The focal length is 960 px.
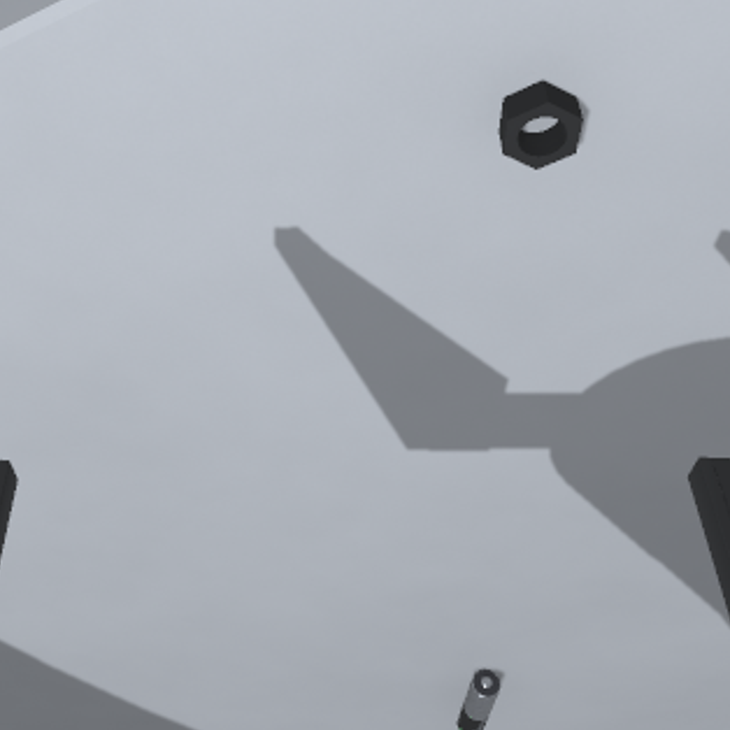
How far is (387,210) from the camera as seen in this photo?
0.614ft

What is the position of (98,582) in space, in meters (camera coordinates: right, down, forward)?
(-0.086, 0.070, 0.313)

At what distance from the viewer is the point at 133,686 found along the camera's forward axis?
1.257 feet

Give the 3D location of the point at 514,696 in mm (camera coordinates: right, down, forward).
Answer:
(58, 128, 389)

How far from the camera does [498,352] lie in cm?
22.2

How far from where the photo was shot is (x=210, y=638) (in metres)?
0.347

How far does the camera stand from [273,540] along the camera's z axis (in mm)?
291

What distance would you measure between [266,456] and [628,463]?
96 mm

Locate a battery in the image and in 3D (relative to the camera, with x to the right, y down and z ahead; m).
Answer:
(477, 703), at (0.041, 0.123, 0.367)

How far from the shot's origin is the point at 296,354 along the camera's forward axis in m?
0.222

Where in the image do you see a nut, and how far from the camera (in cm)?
(545, 140), 17.1 cm

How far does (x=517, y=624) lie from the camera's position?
1.106 ft

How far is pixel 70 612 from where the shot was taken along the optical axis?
33.1 cm

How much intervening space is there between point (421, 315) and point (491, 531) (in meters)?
0.099
